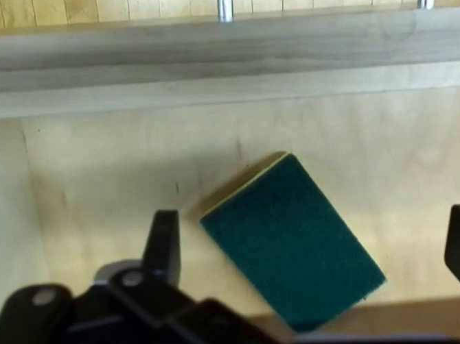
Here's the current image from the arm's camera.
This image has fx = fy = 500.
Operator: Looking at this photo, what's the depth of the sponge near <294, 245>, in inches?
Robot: 11.9 in
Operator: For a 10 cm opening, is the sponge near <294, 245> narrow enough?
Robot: yes
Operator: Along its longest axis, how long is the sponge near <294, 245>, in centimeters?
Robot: 11.1 cm
